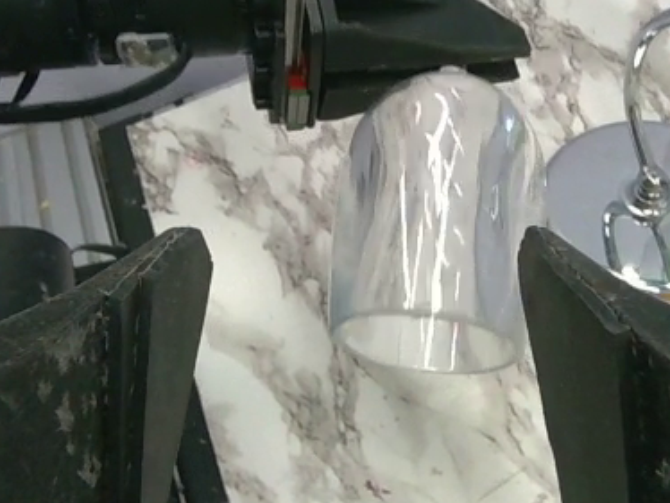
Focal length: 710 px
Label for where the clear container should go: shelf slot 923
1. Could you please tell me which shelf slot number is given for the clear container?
The clear container should go in shelf slot 923.
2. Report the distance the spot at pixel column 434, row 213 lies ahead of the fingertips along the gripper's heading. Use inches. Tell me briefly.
About 1.8 inches, forward only.
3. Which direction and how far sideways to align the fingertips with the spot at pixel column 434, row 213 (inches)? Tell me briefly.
0.8 inches right or so.
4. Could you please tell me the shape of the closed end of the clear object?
Rounded, like a dome.
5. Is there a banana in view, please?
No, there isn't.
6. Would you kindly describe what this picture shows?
A clear, dome-ended container is near a black robotic gripper above a white marbled surface, with a shiny metal object on a round base to the right and dark gripper jaws in the foreground.
